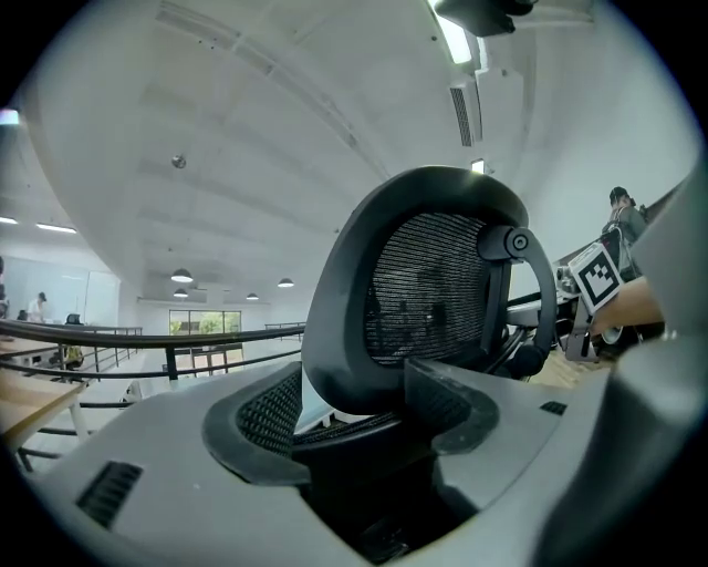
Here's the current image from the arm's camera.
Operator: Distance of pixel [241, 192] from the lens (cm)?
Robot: It's about 319.3 cm away.
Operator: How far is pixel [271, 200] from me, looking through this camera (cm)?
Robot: 376.4 cm from the camera.
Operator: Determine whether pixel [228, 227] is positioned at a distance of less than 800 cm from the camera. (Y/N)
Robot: Y
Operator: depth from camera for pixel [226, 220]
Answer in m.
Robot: 3.972 m, roughly.
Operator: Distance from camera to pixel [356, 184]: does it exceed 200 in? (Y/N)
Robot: N
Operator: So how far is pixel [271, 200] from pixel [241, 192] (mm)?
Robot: Estimated: 776 mm.
